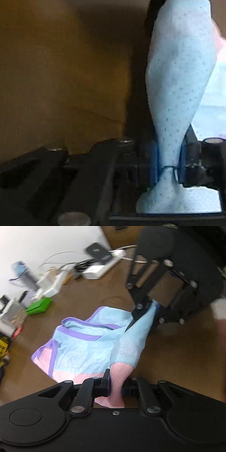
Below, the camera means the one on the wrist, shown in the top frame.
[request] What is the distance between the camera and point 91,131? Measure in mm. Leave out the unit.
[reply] 161
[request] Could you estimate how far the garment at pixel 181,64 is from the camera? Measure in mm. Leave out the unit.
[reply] 126
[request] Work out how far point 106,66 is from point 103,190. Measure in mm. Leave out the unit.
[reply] 110
